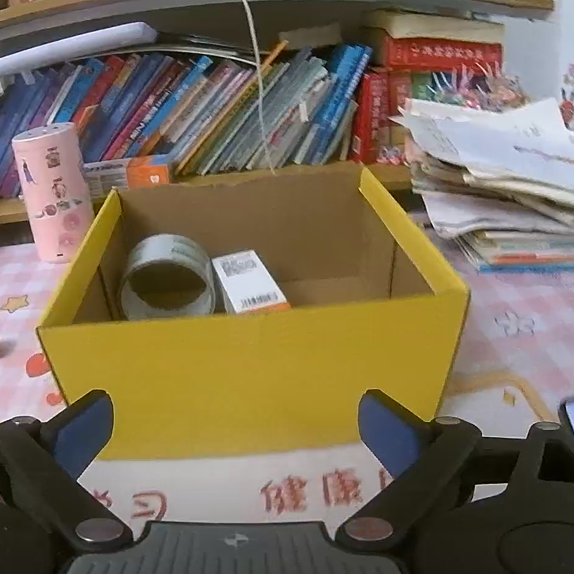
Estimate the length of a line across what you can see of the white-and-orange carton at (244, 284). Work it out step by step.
True size ≈ 4.4 cm
Edges: (221, 292), (272, 276)
Apparent size = √((272 − 221)² + (292 − 276)²) = 53 px
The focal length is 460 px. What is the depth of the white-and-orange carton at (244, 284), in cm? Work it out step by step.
Depth = focal length × true size / apparent size = 460 × 4.4 / 53 = 38.2 cm
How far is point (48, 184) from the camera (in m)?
0.50
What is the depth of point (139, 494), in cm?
27.3
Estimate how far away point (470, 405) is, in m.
0.31
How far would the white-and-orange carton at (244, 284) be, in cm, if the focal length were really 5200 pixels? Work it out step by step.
Depth = focal length × true size / apparent size = 5200 × 4.4 / 53 = 431.7 cm
